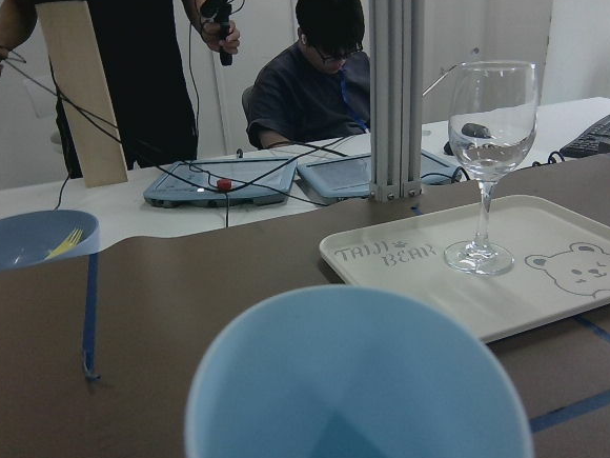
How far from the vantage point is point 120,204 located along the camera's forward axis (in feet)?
3.27

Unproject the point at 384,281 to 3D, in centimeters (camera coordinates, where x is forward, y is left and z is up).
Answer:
(48.5, -7.9, -5.2)

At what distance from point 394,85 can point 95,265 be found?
0.41 metres

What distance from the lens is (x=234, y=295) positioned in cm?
47.9

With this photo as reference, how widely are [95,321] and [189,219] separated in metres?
0.47

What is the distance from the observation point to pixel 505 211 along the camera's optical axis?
2.044 ft

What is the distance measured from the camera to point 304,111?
60.91 inches

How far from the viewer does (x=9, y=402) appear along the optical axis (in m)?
0.36

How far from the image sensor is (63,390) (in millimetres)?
372

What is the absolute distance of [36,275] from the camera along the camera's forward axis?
1.765 ft

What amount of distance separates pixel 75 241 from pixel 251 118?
3.096 feet

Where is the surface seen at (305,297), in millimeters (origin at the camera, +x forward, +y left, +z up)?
(186, 0, -26)

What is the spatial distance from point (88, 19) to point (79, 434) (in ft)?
3.01

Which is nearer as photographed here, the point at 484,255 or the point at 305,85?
the point at 484,255

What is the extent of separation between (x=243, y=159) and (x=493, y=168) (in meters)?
0.77

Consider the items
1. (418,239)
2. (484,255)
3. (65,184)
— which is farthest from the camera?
(65,184)

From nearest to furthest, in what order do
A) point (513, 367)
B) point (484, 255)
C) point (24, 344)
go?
1. point (513, 367)
2. point (24, 344)
3. point (484, 255)

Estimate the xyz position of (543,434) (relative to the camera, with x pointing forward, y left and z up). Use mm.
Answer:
(313, -153, -132)

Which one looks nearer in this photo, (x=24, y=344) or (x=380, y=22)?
(x=24, y=344)

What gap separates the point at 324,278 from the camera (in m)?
0.50

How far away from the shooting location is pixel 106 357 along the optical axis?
1.328ft

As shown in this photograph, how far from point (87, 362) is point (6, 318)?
127 mm

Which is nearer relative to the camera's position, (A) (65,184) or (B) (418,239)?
(B) (418,239)
